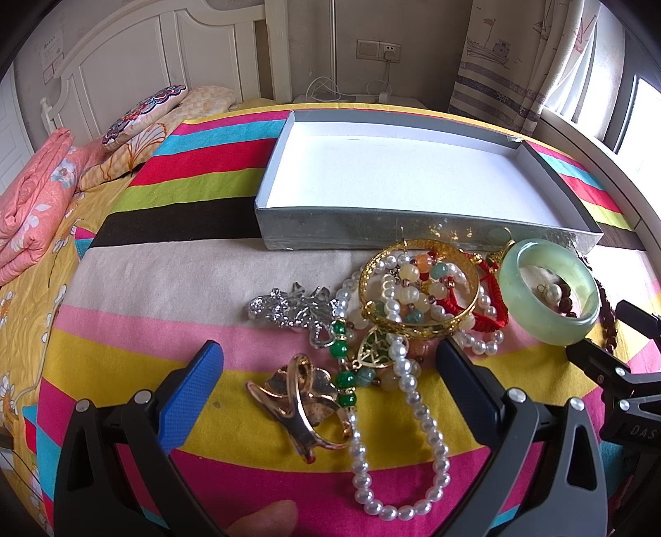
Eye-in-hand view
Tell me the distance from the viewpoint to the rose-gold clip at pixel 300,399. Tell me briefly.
The camera sees the rose-gold clip at pixel 300,399 at a depth of 8.8cm.

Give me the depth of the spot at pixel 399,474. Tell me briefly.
From the viewpoint of this photo, the spot at pixel 399,474 is 8.0cm away.

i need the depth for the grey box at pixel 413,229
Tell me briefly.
The distance between the lens and the grey box at pixel 413,229 is 13.5cm.

